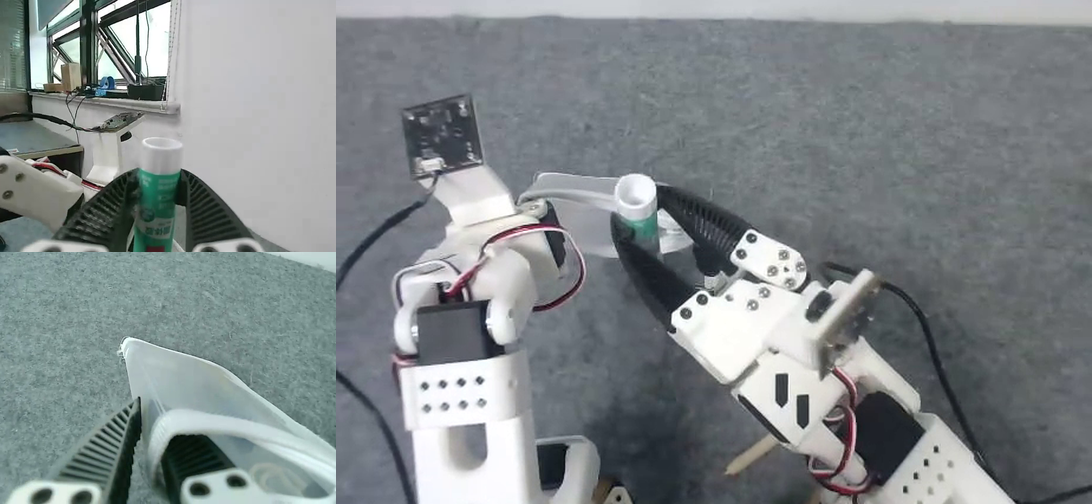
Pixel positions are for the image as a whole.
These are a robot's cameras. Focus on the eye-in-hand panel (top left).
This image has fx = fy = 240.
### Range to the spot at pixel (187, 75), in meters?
0.646

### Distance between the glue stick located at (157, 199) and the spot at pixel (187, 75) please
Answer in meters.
0.562

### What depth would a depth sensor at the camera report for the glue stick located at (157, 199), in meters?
0.114

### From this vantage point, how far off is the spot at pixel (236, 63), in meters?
0.534

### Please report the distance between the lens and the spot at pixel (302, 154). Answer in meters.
0.447

